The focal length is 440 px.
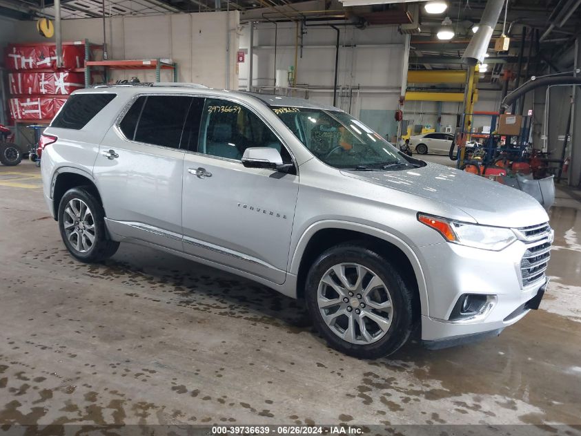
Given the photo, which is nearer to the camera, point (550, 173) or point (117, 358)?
point (117, 358)

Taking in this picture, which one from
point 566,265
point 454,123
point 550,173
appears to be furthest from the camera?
point 454,123

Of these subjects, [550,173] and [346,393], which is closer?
[346,393]

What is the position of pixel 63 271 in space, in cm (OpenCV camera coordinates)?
(-223, 53, 429)

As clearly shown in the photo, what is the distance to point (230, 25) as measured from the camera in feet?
42.1

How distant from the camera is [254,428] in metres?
2.21

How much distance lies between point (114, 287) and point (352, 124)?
8.56 ft

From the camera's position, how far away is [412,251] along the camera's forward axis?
101 inches

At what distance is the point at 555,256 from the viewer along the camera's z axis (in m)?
5.64

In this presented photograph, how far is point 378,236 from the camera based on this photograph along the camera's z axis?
2.67 metres

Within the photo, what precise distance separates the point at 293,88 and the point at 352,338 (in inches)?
554

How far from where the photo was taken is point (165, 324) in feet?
10.8

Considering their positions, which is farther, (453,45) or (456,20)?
(453,45)

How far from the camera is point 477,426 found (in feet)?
7.54

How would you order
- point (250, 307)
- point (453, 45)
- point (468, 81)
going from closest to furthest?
point (250, 307) < point (468, 81) < point (453, 45)

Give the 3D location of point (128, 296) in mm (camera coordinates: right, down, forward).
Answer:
(-1405, 677, 3792)

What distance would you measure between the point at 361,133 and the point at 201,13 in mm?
11159

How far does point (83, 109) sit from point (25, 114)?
12.7m

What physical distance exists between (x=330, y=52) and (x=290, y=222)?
15591 mm

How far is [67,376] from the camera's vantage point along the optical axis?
8.45 ft

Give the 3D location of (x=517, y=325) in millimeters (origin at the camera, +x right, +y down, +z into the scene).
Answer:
(1868, 885, 3587)

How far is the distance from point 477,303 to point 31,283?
3736 millimetres

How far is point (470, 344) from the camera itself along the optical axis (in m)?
3.24
